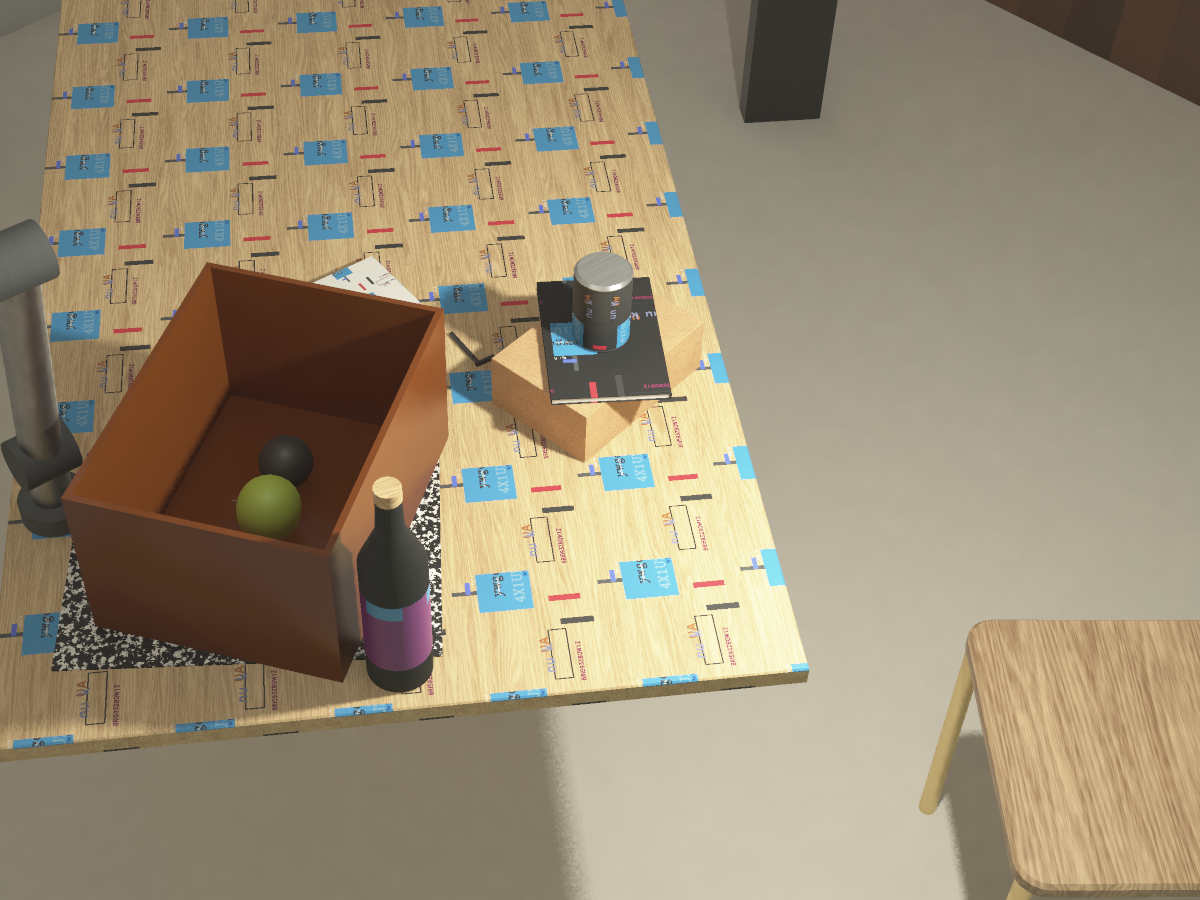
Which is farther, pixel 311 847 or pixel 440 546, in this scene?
pixel 311 847

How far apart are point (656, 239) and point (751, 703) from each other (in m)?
0.884

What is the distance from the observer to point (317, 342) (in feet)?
7.296

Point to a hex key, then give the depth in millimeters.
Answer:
(469, 352), 2403 millimeters

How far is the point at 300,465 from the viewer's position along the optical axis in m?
2.186

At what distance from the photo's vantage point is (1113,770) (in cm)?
243.7

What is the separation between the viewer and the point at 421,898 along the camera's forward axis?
2777 mm

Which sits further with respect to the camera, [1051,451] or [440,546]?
[1051,451]

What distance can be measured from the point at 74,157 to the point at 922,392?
172.2cm

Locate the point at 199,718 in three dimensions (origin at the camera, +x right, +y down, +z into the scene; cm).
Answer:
(-44.3, 29.7, 199.4)

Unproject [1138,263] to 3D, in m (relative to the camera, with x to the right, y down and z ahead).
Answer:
(1.162, -0.402, 3.887)

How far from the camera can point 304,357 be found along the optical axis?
2249mm

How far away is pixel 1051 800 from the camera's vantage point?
7.874ft

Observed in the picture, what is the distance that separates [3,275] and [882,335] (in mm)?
2243

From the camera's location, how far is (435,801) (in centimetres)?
289.8

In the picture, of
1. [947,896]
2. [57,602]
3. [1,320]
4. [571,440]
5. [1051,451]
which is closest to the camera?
[1,320]

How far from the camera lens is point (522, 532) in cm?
219.8

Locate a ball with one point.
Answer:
(286,459)

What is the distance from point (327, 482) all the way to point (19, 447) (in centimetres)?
37.0
